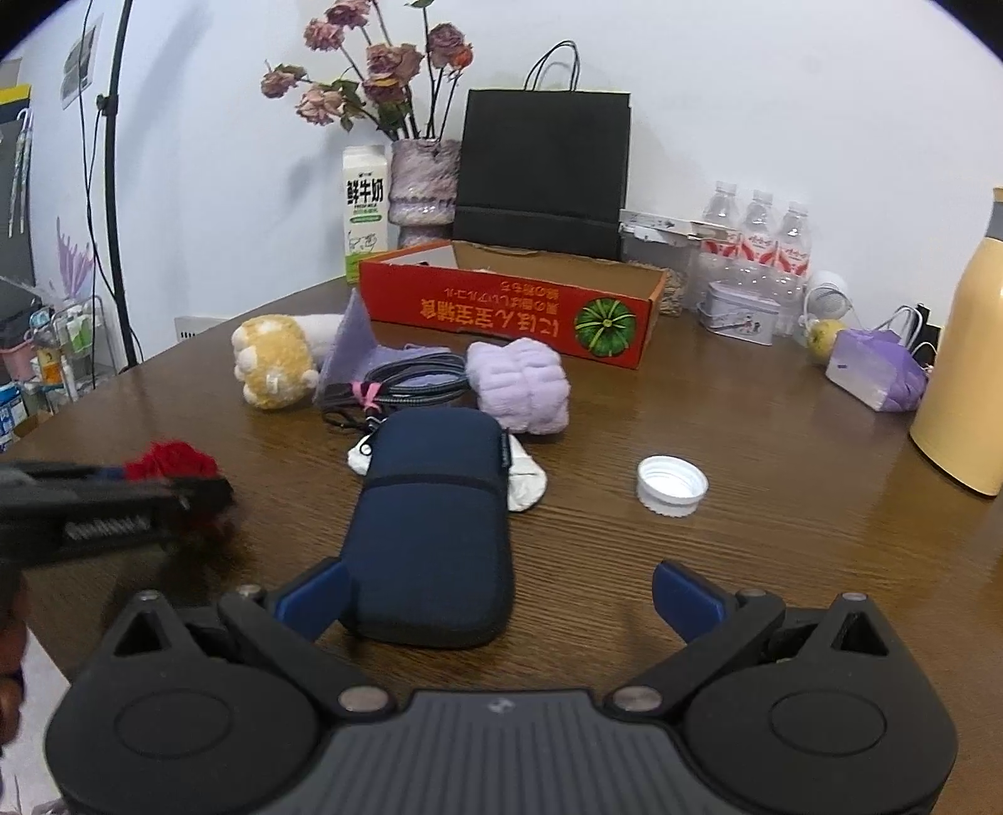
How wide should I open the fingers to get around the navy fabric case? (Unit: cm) 6.7
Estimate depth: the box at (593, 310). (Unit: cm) 41.3
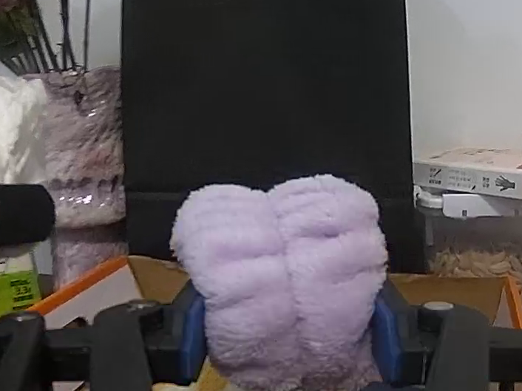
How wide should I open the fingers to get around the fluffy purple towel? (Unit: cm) 4.2
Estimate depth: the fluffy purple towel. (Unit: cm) 12.3
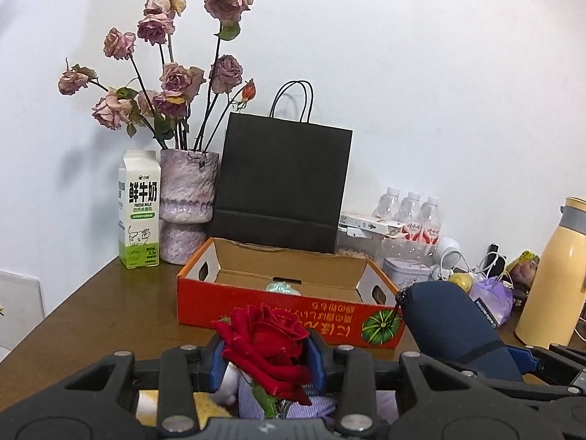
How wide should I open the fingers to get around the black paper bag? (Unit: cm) 25.0
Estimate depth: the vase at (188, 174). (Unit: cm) 56.3
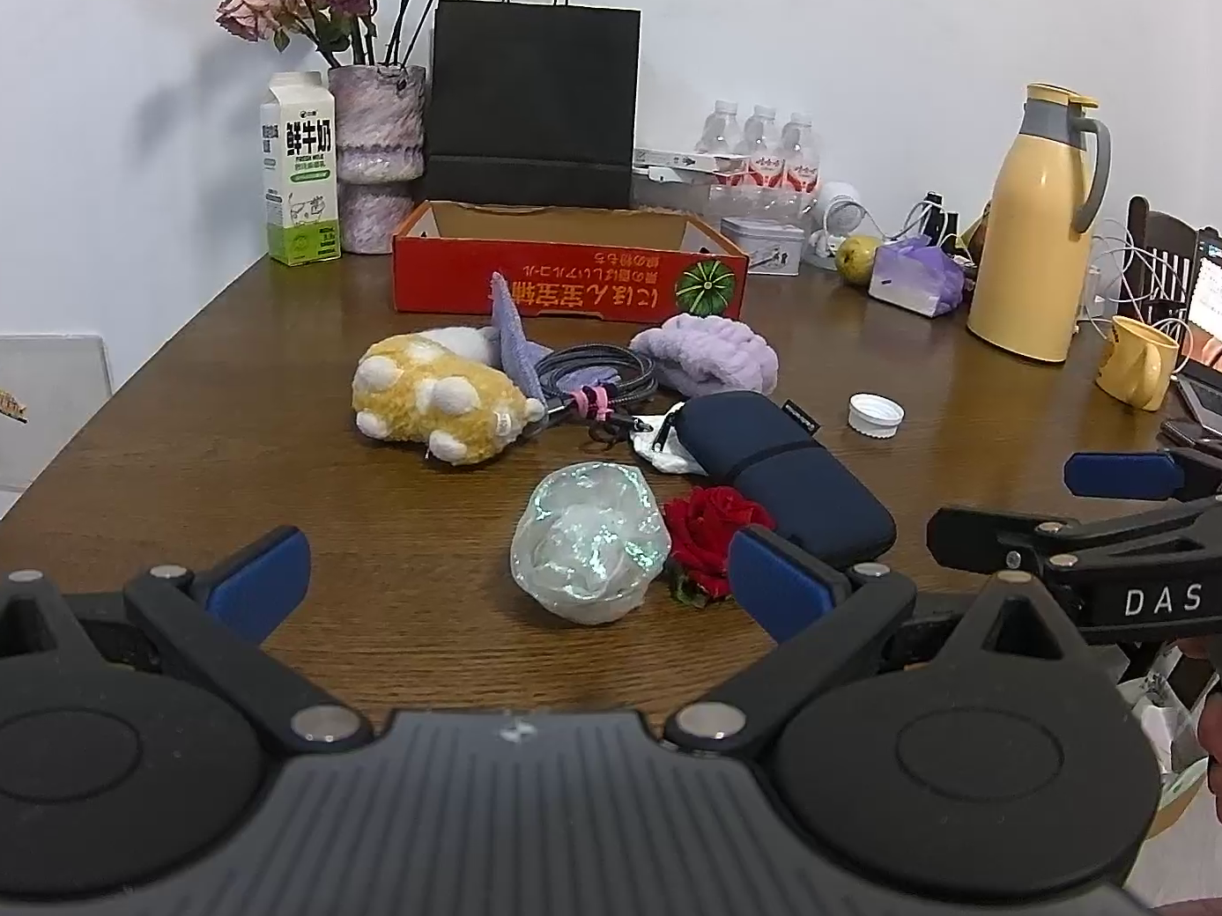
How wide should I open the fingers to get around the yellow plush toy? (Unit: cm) 5.4
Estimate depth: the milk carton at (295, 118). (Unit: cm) 68.9
